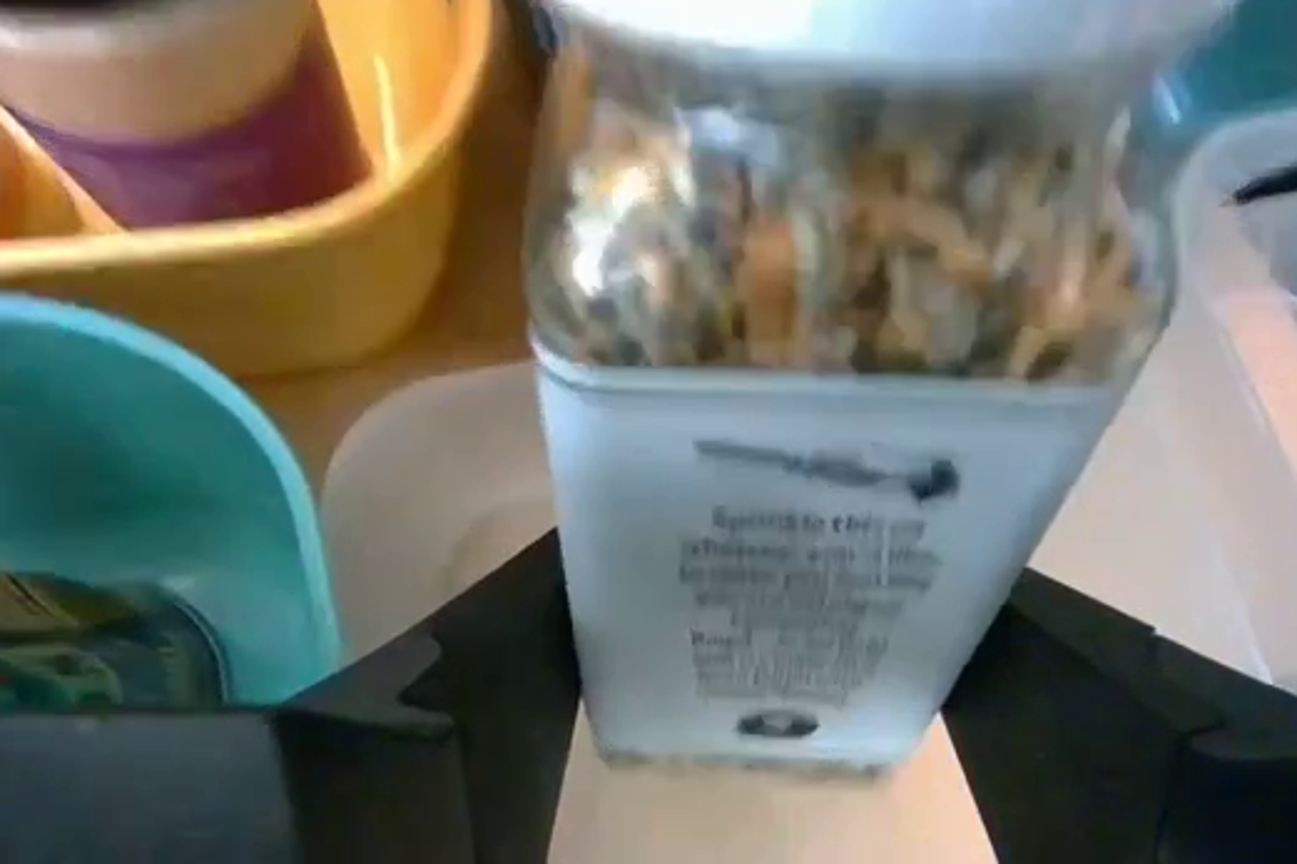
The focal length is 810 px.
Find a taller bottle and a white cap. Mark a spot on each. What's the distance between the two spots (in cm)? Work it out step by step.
Taller bottle: at (158, 65), depth ≈ 9.2 cm
White cap: at (932, 21), depth ≈ 4.0 cm
Gap across the image ≈ 7.5 cm
Depth gap = 9.2 - 4.0 = 5.2 cm
Distance = √(gap across the image² + depth gap²) = √(7.5² + 5.2²) = 9.1 cm
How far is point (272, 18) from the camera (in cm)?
10.0
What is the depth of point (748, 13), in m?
0.04
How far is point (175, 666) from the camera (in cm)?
13.5
